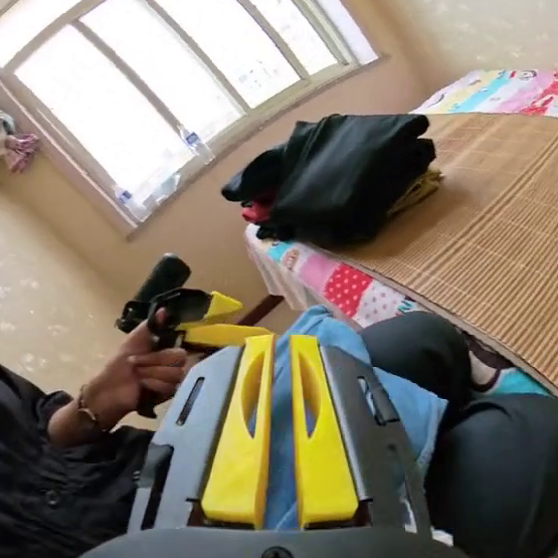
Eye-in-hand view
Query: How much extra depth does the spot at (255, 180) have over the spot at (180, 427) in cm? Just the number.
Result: 70.9
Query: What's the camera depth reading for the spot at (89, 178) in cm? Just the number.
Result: 140.4
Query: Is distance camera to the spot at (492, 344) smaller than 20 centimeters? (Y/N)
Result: N
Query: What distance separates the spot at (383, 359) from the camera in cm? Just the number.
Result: 25.5
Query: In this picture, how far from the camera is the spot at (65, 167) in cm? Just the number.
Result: 130.3
